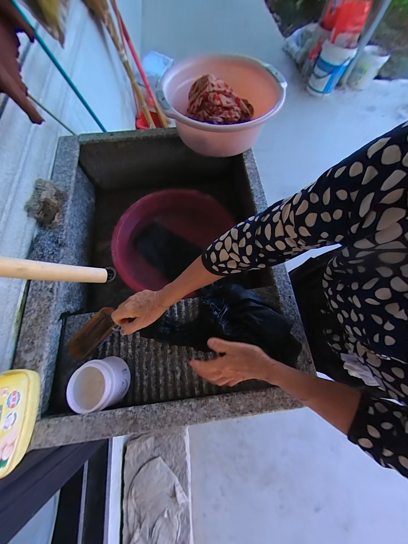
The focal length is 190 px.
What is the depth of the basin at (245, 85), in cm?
54.8
